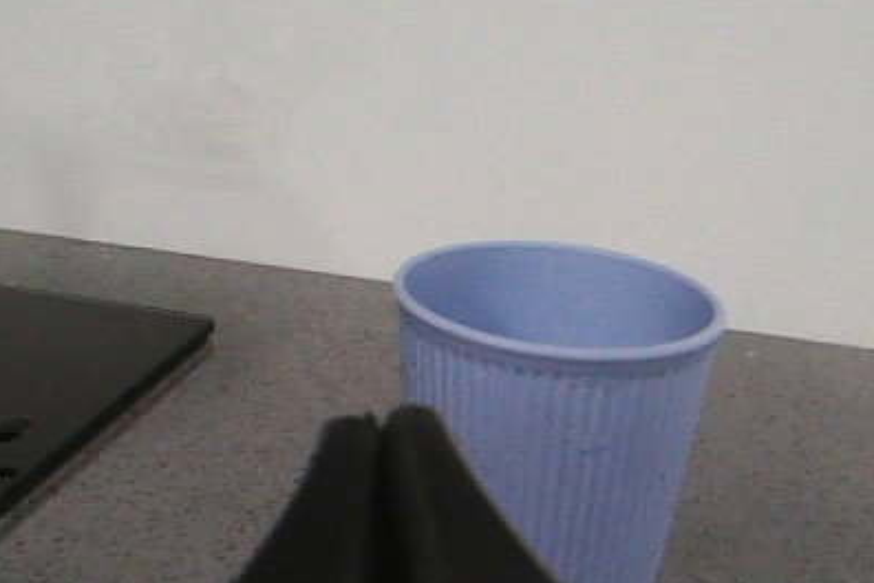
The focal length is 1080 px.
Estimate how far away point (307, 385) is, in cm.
46.7
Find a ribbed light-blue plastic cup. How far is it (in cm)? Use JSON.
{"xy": [561, 358], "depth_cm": 23.5}
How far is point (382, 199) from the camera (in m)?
0.59
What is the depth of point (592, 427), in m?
0.24
